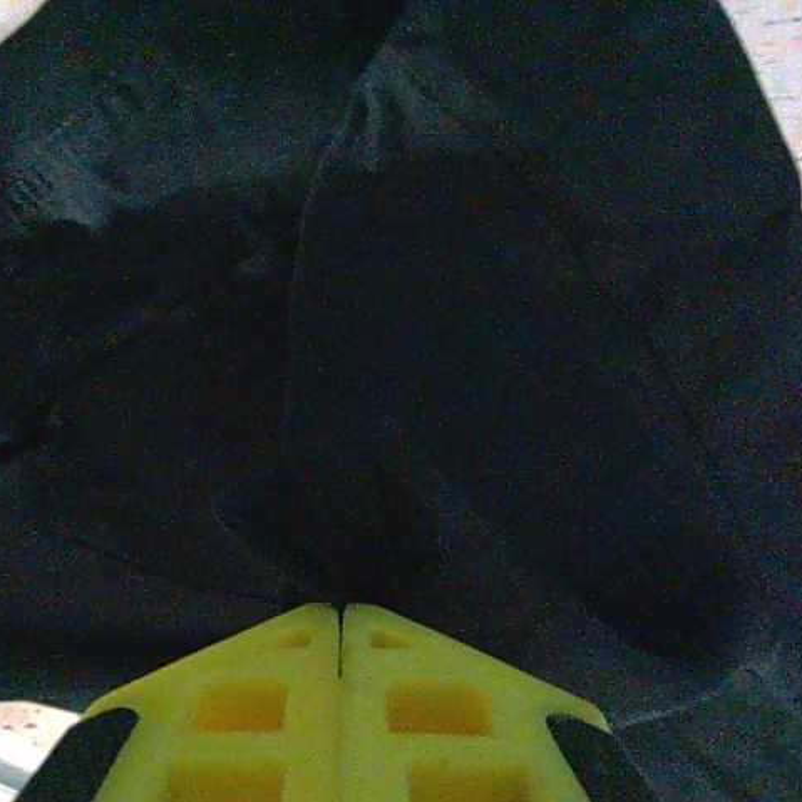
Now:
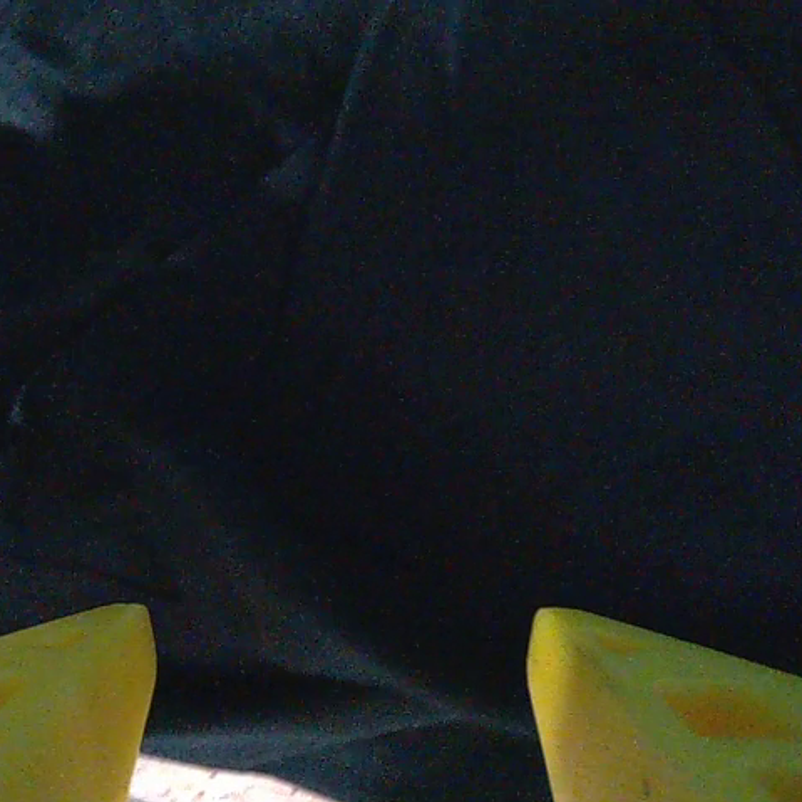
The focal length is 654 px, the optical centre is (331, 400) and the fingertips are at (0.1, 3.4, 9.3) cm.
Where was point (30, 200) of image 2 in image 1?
[81, 271]
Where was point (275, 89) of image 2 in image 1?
[249, 211]
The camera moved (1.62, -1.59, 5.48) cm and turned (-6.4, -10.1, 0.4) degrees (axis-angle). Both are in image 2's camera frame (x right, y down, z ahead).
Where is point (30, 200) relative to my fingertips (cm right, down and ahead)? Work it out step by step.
Same point in image 1: (81, 271)
Lens distortion: small
Corrected for the turn = (81, 271) rotated by (6.4, 10.1, -0.4) degrees = (200, 203)
Disparity in x = 200 - 30 = 170 px
Pixels from centre = 200 - 331 = -131 px
Depth = (focal length × move right - pixels from centre × move ahead) / disparity = (654 × 1.62 - (-131) × 5.48) / 170 = (1059.48 - (-717.88)) / 170 = 1777.36 / 170 = 10.5 cm
Right of the camera = (x - centre x) × depth / focal length = (30 - 331) × 10.5 / 654 = -4.8 cm
Down from the camera = (y - centre y) × depth / focal length = (200 - 400) × 10.5 / 654 = -3.2 cm
Offset = (right, down, depth) - fingertips = (-4.8, -3.2, 10.5) - (0.1, 3.4, 9.3) = (-4.9, -6.6, 1.2) cm
Between the fingers? no
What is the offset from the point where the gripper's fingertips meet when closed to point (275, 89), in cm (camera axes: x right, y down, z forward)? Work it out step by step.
Same point in image 1: (249, 211)
Lens distortion: small
Corrected for the turn = (249, 211) rotated by (6.4, 10.1, -0.4) degrees = (362, 131)
Disparity in x = 362 - 275 = 87 px
Pixels from centre = 362 - 331 = 31 px
Depth = (focal length × move right - pixels from centre × move ahead) / disparity = (654 × 1.62 - 31 × 5.48) / 87 = (1059.48 - 169.88) / 87 = 889.6 / 87 = 10.2 cm
Right of the camera = (x - centre x) × depth / focal length = (275 - 331) × 10.2 / 654 = -0.9 cm
Down from the camera = (y - centre y) × depth / focal length = (89 - 400) × 10.2 / 654 = -4.9 cm
Offset = (right, down, depth) - fingertips = (-0.9, -4.9, 10.2) - (0.1, 3.4, 9.3) = (-1.0, -8.3, 0.9) cm
Between the fingers? no
